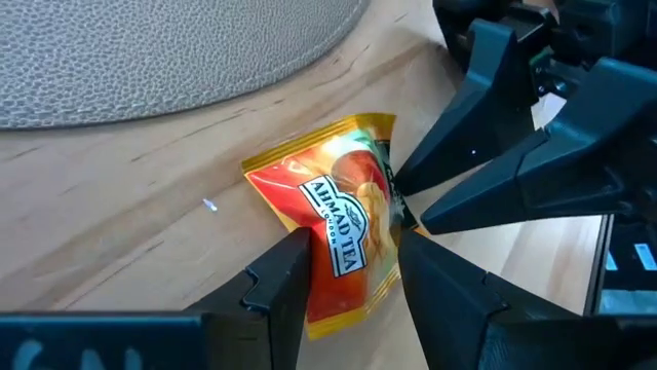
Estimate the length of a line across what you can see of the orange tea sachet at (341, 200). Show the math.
Real size ≈ 6.4 cm
Edges: (314, 132), (380, 299)
Size in pixels = √((380 − 314)² + (299 − 132)²) = 180 px
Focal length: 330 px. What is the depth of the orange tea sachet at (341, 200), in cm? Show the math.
Distance = focal length × real size / size in pixels = 330 × 6.4 / 180 = 11.7 cm
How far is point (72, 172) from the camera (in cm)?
8.0
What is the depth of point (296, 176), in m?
0.11
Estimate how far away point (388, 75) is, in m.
0.17
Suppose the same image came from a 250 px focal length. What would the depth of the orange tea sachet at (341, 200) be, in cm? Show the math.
Distance = focal length × real size / size in pixels = 250 × 6.4 / 180 = 8.9 cm
